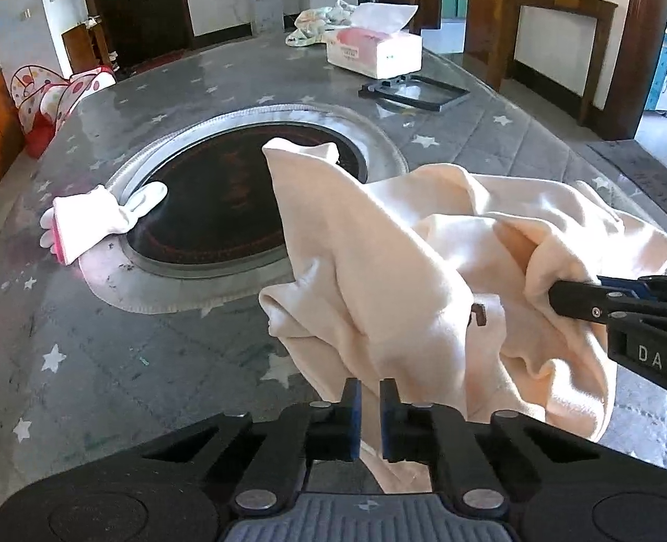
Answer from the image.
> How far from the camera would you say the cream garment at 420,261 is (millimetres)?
I'd say 166 millimetres.
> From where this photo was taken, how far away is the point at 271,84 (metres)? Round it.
About 0.52 metres from the camera.
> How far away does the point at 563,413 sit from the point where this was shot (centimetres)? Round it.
I'd estimate 15 centimetres.
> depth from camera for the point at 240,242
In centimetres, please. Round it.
That's 29 centimetres.
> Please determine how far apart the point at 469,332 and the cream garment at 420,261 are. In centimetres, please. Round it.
Around 4 centimetres.
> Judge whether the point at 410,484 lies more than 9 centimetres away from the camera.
Yes
